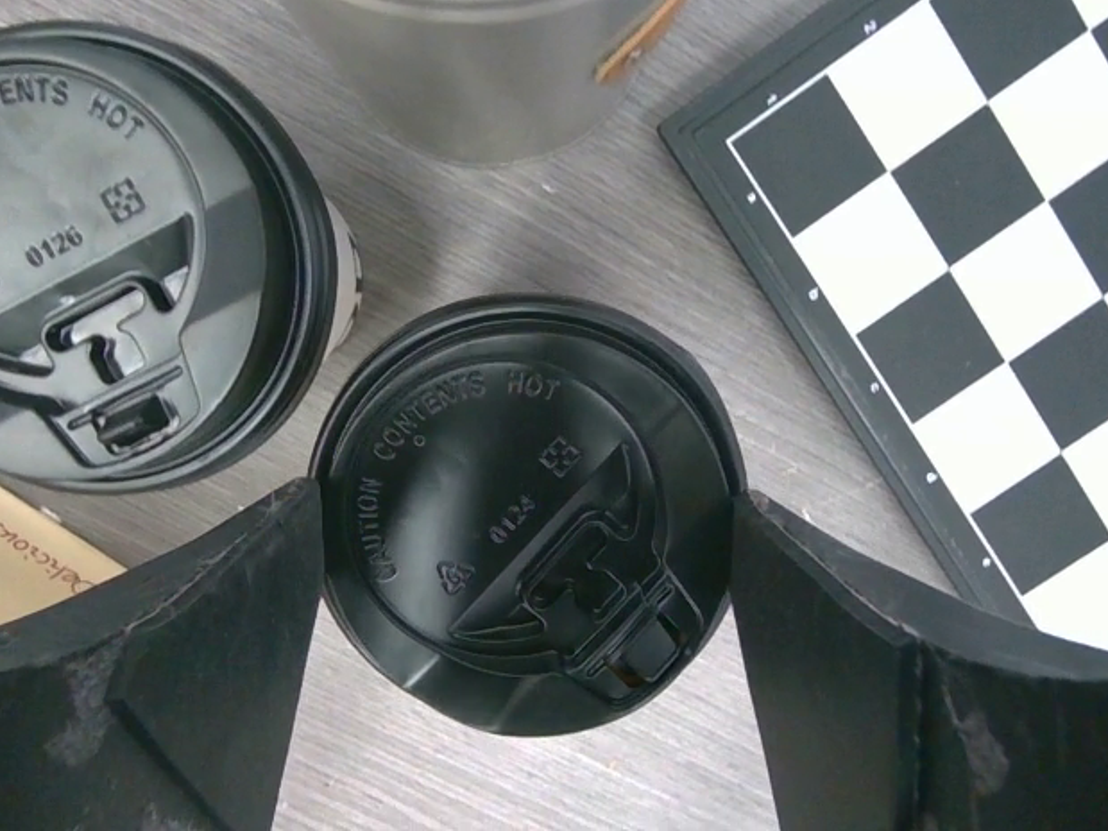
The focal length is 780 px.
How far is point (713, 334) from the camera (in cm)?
26.0
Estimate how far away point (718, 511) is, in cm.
14.6
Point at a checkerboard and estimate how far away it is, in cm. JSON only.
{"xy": [996, 167], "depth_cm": 23.5}
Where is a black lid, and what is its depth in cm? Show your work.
Pixel: (532, 477)
Edges: (528, 298), (528, 735)
Apparent size = 735 - 298 = 437 px
True size ≈ 8.5 cm
Depth = focal length · true size / apparent size = 780 · 8.5 / 437 = 15.2 cm
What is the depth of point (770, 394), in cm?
26.3
